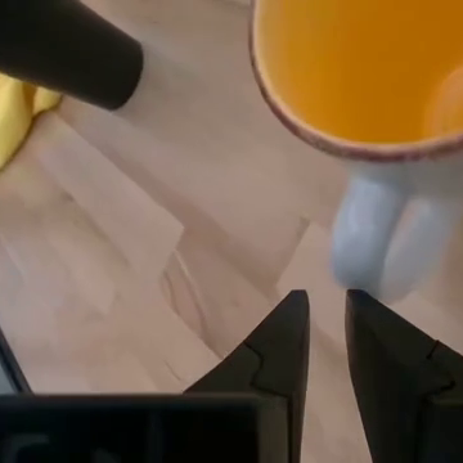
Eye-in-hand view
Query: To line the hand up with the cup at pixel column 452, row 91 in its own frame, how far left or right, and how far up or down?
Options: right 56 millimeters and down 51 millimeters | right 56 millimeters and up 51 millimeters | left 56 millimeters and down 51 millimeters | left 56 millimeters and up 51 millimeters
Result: right 56 millimeters and up 51 millimeters
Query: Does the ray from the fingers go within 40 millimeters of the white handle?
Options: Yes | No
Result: Yes
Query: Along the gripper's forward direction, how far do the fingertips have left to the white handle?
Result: 8 millimeters
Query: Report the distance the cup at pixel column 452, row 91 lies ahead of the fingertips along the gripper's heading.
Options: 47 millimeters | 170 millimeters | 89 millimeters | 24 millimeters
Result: 89 millimeters
